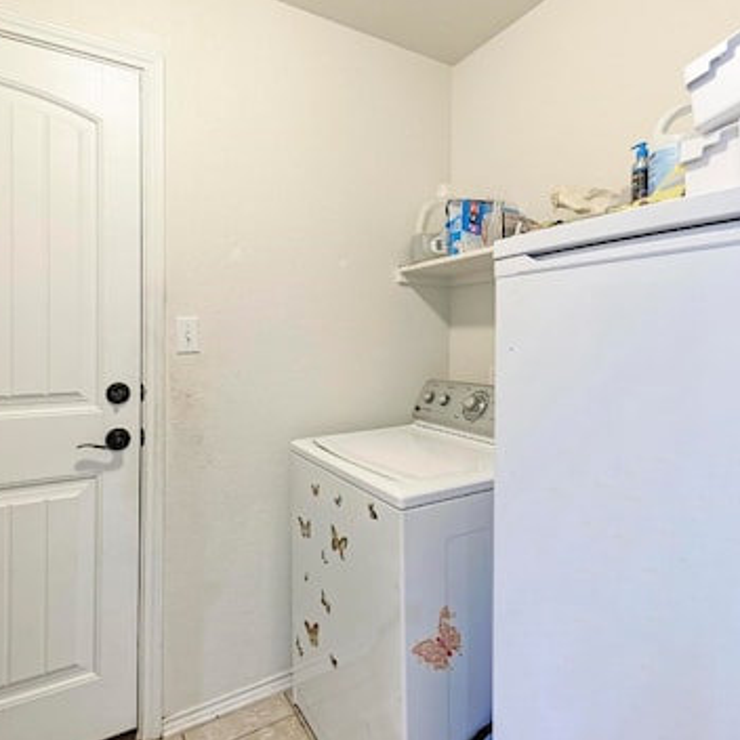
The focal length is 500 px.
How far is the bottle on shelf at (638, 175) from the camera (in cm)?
111.9
